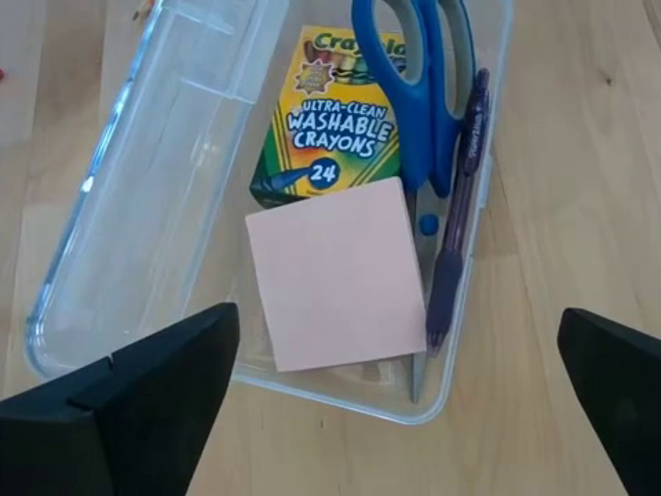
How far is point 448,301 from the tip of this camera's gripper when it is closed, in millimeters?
85

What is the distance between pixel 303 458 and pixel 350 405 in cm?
3.2

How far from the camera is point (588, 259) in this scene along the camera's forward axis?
0.671 ft

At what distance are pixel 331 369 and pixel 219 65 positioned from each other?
7.88 inches

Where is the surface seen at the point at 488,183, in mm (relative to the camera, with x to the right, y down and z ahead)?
(81, -33, 224)

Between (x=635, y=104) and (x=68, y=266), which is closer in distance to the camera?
(x=635, y=104)

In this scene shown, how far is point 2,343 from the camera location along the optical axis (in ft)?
0.857

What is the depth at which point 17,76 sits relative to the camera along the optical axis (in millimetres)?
320

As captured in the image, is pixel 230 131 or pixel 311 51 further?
pixel 230 131

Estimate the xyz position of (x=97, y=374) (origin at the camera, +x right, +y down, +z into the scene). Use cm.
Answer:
(-3.6, 2.0, 7.1)

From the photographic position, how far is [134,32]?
1.017ft

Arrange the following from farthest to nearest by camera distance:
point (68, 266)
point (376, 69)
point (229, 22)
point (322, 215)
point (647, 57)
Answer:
1. point (229, 22)
2. point (68, 266)
3. point (647, 57)
4. point (322, 215)
5. point (376, 69)

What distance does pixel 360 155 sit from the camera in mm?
205

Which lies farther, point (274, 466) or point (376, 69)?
point (274, 466)

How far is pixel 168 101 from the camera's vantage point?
28.6cm

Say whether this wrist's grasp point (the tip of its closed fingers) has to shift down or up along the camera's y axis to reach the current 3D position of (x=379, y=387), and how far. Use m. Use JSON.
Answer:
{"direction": "down", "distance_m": 0.046}

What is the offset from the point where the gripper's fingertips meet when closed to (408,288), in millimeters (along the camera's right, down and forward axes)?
(17, -2, 85)

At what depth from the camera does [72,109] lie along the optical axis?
0.301 meters

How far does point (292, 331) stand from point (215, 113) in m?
0.146

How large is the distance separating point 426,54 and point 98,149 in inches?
8.32

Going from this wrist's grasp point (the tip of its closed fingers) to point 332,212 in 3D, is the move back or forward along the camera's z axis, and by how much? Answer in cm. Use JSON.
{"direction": "forward", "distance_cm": 9.4}

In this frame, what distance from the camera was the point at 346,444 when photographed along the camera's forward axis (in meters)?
0.205

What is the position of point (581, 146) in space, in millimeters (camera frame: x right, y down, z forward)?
(129, -52, 221)

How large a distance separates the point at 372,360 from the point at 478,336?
0.170ft

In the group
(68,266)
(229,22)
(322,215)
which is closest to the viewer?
(322,215)

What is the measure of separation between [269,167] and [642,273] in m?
0.183

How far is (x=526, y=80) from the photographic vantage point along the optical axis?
0.780 ft
